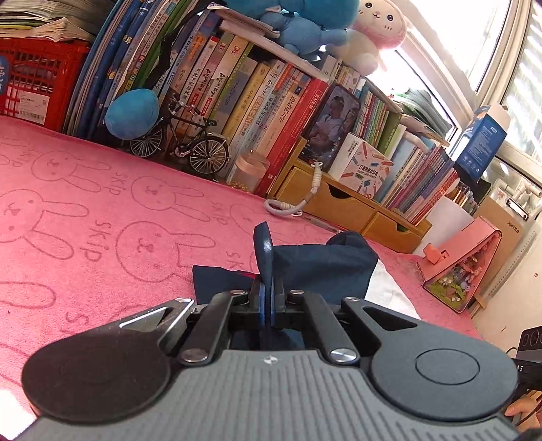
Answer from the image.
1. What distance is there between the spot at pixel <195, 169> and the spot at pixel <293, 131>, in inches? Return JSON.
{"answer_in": 6.7}
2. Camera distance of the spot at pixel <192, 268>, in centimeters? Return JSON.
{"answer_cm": 21.4}
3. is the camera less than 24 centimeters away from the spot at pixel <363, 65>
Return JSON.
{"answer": false}
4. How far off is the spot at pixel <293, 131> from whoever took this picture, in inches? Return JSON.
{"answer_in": 15.6}
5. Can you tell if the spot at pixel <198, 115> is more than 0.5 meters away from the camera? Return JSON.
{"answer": false}
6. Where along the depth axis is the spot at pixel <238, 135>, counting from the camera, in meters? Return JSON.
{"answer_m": 0.412}
